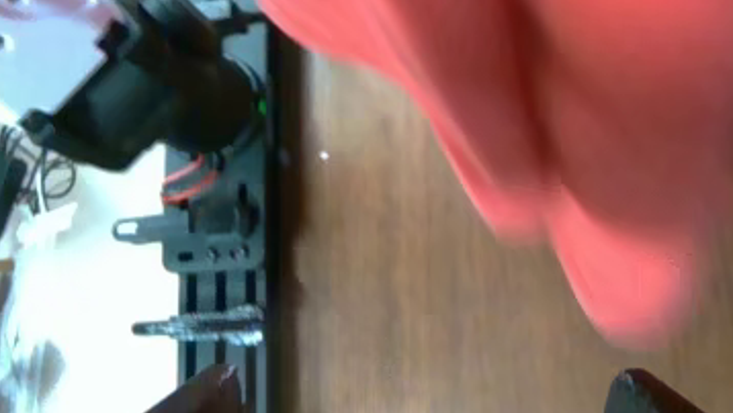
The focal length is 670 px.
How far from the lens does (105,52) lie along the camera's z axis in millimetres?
275

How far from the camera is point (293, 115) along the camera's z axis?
438 mm

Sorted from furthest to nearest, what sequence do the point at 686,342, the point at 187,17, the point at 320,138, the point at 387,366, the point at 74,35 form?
the point at 320,138
the point at 387,366
the point at 686,342
the point at 187,17
the point at 74,35

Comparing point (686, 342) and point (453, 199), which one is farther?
point (453, 199)

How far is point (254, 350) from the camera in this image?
0.407m

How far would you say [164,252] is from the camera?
0.416 metres

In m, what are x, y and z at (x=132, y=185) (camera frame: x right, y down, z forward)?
(-0.157, -0.015, 0.465)

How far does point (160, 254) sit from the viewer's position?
43.3cm

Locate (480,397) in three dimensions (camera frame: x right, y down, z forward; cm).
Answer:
(6.4, 10.7, 37.6)

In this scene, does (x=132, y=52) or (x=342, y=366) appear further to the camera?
(x=342, y=366)

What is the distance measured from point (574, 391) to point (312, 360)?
0.505 ft

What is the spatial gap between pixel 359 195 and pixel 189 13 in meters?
0.159

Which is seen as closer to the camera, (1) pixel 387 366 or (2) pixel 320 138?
(1) pixel 387 366

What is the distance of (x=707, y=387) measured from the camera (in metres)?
0.338

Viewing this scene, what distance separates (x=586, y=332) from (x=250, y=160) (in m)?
0.221

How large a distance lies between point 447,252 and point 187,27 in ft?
0.627

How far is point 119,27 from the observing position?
0.888 ft

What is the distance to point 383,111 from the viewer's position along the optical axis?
41.7 centimetres

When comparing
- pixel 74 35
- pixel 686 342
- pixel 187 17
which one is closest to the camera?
pixel 74 35

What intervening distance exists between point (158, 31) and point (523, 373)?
0.256 meters

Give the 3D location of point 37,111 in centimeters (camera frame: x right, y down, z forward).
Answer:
(-13.1, -3.9, 27.6)

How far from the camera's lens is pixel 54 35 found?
0.257m

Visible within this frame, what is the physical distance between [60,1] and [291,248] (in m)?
0.213
